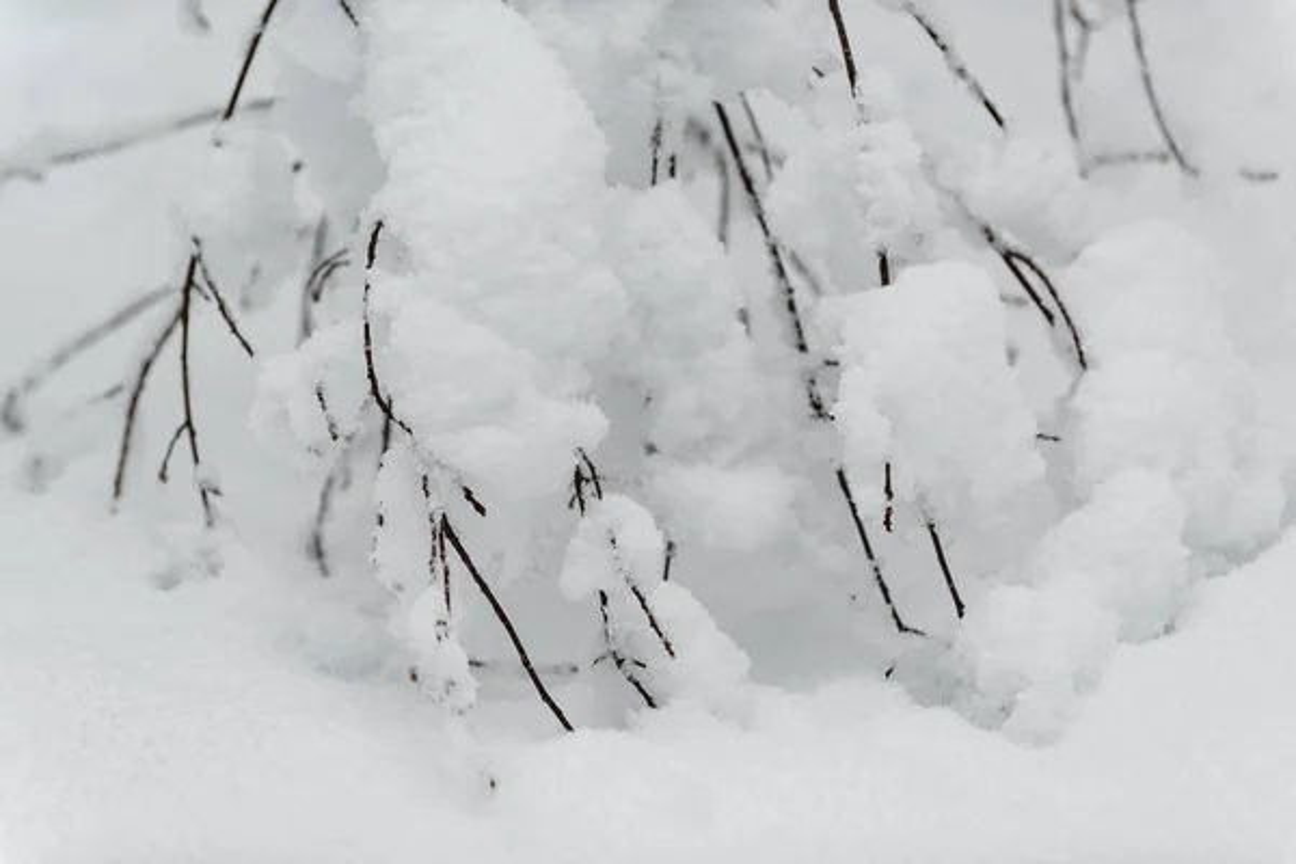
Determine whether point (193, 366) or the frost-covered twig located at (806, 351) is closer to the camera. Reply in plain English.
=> Measured from the camera, the closer of point (193, 366) and the frost-covered twig located at (806, 351) is the frost-covered twig located at (806, 351).
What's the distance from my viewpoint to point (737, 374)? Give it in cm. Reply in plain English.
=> The estimated depth of point (737, 374) from the camera is 135.8 cm.
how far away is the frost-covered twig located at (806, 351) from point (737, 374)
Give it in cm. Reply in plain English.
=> The distance from point (737, 374) to the frost-covered twig located at (806, 351) is 6.9 cm.
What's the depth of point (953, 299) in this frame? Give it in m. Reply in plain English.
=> Point (953, 299) sits 1.276 m from the camera.
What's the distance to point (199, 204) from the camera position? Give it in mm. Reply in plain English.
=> The distance from the camera to point (199, 204) is 1337 mm.
